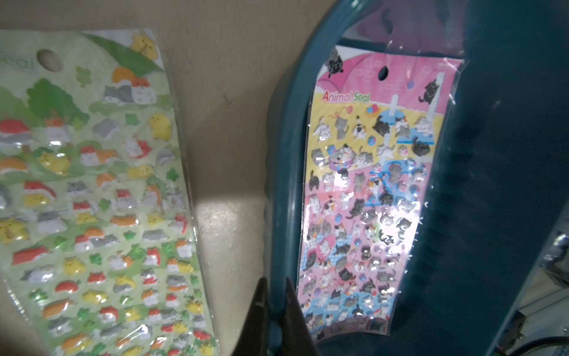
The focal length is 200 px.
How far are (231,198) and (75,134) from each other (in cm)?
8.2

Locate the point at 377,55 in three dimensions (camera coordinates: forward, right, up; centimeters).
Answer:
(11.3, 5.8, 6.2)

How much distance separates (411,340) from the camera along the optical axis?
6.98 inches

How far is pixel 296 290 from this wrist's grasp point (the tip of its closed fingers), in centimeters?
7.0

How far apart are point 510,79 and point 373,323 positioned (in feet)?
0.643

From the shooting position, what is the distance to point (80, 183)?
0.337 feet

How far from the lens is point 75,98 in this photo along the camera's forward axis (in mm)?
92

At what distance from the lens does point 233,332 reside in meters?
0.162

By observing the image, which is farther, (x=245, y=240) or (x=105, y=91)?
(x=245, y=240)

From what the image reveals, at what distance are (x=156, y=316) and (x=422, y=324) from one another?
0.219 meters

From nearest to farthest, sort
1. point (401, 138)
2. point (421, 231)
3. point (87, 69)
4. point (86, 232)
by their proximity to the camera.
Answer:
point (87, 69) < point (86, 232) < point (401, 138) < point (421, 231)

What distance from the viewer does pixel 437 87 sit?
128 millimetres

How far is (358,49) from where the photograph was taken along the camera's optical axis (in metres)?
0.110

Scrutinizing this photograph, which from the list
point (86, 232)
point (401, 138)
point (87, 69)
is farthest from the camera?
point (401, 138)

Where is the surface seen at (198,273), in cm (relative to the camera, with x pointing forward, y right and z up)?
(13.7, -5.2, -6.5)

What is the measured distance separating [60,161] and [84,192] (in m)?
0.017

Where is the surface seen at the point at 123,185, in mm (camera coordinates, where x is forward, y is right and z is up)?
(108, -82, -6)

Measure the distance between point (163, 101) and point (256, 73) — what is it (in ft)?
0.165

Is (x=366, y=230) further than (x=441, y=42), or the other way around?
(x=366, y=230)

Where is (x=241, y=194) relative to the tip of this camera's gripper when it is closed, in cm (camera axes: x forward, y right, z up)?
(3.2, -2.2, 3.8)

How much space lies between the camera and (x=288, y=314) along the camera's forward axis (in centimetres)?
7.1

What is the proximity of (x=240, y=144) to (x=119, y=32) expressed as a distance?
2.81 inches

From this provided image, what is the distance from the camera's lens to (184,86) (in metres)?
0.102

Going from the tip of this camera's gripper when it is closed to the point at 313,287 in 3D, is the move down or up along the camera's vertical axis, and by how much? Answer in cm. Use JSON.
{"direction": "down", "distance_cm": 3.4}

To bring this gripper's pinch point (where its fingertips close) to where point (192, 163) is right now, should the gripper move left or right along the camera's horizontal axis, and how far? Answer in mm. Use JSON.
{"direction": "left", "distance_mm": 47}

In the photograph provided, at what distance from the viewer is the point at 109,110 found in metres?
0.097

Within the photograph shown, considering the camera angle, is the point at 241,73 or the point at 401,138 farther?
the point at 401,138
